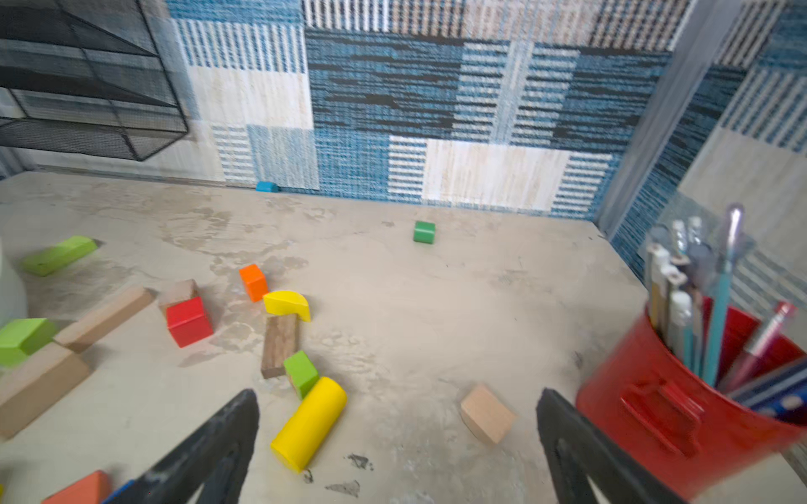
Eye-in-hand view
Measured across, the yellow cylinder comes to 2.9 centimeters.
